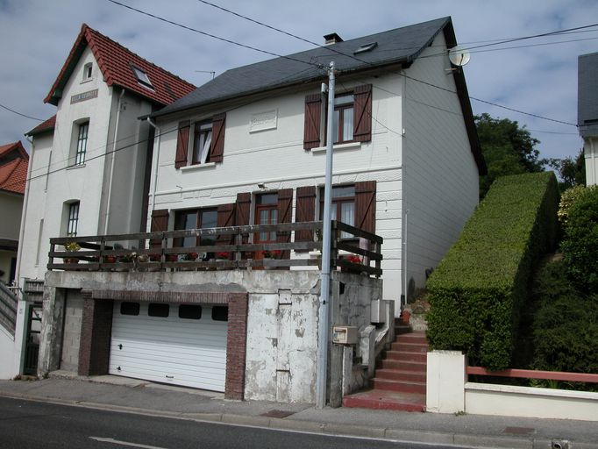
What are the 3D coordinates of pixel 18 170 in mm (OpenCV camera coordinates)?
(-15223, -2930, 30156)

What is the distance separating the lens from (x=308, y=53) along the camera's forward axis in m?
20.3

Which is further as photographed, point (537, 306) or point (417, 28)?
point (417, 28)

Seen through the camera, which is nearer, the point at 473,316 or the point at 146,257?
the point at 473,316

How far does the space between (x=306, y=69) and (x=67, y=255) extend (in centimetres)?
895

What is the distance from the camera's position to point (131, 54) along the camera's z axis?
864 inches

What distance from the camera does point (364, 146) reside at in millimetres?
15102

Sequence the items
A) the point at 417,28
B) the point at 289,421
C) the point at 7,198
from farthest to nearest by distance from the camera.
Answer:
the point at 7,198
the point at 417,28
the point at 289,421

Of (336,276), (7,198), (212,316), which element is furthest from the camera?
(7,198)

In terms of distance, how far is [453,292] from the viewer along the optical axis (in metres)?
9.69

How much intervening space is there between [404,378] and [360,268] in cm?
243

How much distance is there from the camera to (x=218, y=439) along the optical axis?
307 inches

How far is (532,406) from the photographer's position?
870 cm

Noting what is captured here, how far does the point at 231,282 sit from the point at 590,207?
762cm

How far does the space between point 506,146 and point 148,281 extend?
2710cm

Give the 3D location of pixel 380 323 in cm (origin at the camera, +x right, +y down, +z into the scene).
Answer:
(180, 219, 1230)

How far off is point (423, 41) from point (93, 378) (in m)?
12.9

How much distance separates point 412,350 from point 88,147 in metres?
13.8

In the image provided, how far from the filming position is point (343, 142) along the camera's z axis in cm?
1552

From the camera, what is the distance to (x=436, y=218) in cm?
1700

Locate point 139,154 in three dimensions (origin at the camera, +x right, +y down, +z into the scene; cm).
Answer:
(-576, -252, 2008)

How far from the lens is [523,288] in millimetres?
10938

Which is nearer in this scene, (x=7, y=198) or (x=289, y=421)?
(x=289, y=421)
